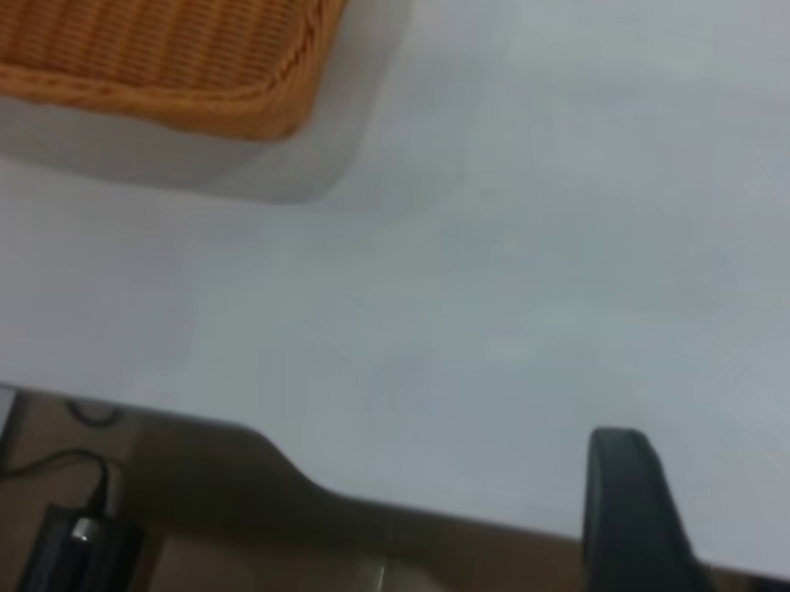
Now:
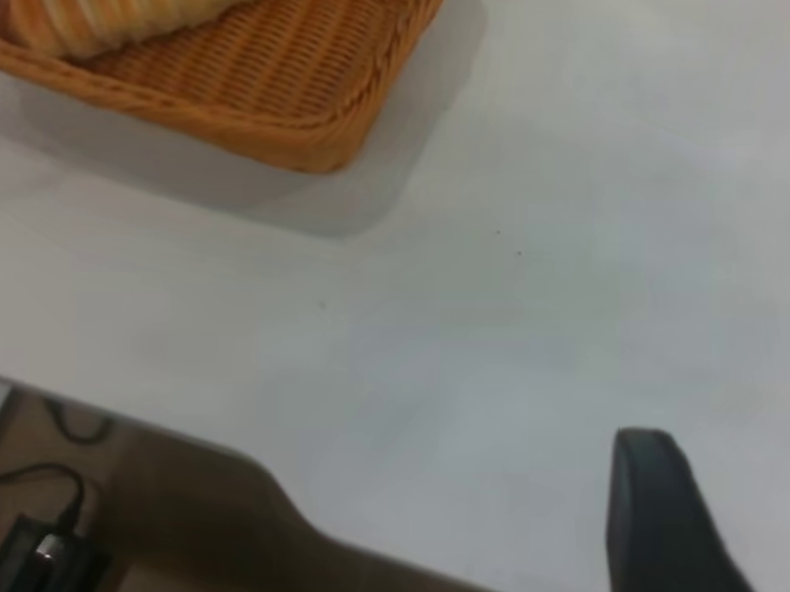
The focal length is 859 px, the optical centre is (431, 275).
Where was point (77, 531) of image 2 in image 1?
[107, 511]
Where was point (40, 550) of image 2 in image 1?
[76, 533]
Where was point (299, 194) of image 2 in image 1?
[256, 161]
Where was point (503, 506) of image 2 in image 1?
[497, 440]
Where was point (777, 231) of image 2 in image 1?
[737, 131]
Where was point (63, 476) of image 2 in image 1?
[85, 460]
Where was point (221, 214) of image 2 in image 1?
[182, 192]
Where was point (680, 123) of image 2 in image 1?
[628, 35]
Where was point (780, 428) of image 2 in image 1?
[758, 326]
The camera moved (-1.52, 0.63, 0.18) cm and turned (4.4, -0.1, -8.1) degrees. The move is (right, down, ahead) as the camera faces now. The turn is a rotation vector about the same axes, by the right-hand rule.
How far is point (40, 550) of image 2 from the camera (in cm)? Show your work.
Same point in image 1: (76, 533)
Lens distortion: small
Corrected for the turn = (76, 533) rotated by (-4.4, 0.1, 8.1) degrees = (31, 552)
Shift in x = 31 - 40 = -9 px, too small to triangulate
Depth ≈ 114.6 cm
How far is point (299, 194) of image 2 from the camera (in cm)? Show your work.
Same point in image 1: (256, 161)
Lens distortion: small
Corrected for the turn = (256, 161) rotated by (-4.4, 0.1, 8.1) degrees = (272, 204)
Shift in x = 272 - 299 = -27 px
Pixels from centre = 272 - 431 = -159 px
Depth = (focal length × move right - pixels from centre × move ahead) / shift = (859 × (-1.52) - (-159) × 0.18) / (-27) = (-1305.68 - (-28.62)) / (-27) = -1277.06 / (-27) = 47.3 cm
